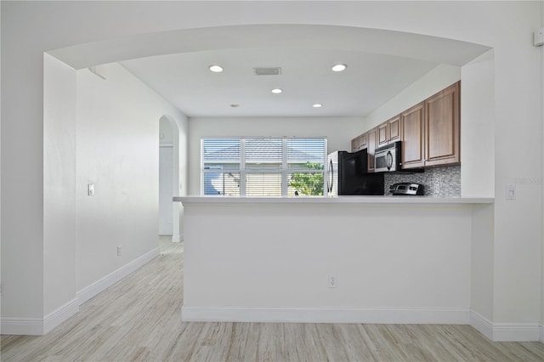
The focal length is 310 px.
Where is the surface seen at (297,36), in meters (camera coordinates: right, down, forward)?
(0.19, -1.06, 2.28)

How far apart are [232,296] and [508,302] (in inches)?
79.4

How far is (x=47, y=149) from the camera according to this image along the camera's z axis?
230cm

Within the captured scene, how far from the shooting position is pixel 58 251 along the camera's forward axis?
7.89 ft

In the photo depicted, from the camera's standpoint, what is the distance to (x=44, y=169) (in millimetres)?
2273

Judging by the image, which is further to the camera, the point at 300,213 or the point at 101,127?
the point at 101,127

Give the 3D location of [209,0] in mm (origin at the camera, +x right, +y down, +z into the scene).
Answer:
(-429, -1241, 2123)

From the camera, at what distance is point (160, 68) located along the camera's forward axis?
367 cm

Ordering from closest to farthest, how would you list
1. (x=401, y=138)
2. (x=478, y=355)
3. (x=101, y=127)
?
(x=478, y=355) → (x=101, y=127) → (x=401, y=138)

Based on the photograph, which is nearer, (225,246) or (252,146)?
(225,246)

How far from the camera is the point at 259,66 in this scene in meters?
3.59

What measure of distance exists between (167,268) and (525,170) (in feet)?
12.7

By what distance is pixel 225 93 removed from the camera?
4.65 m

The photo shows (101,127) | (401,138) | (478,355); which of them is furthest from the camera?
(401,138)

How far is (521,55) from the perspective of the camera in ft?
7.22

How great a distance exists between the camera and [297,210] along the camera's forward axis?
8.05ft

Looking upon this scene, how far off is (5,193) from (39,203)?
27 cm

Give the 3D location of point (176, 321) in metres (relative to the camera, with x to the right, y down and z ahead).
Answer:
(-0.76, 1.12, 2.46)

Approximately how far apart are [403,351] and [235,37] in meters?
2.48

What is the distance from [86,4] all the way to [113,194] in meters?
1.96

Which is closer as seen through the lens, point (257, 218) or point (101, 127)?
point (257, 218)

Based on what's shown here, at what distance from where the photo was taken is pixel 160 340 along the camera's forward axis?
86.0 inches

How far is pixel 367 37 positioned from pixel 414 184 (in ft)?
7.73
